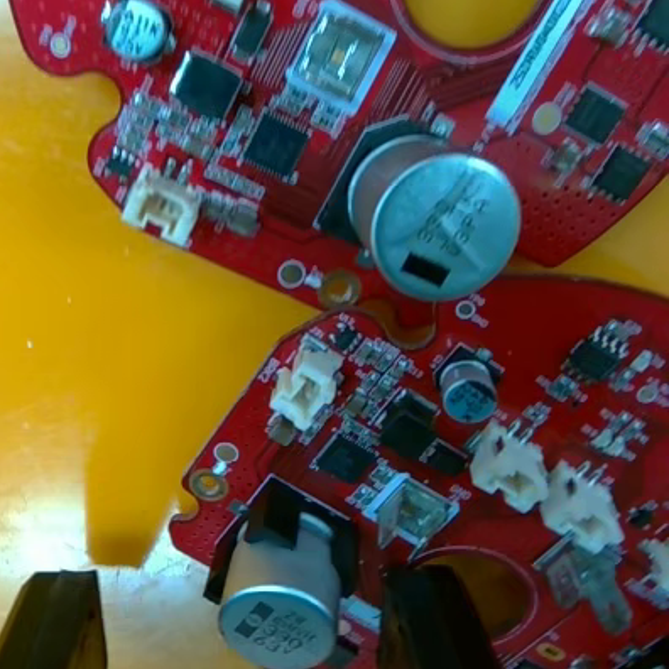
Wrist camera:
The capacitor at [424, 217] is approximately 1.6 centimeters in width.
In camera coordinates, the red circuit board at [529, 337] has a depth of 9.0 centimeters.
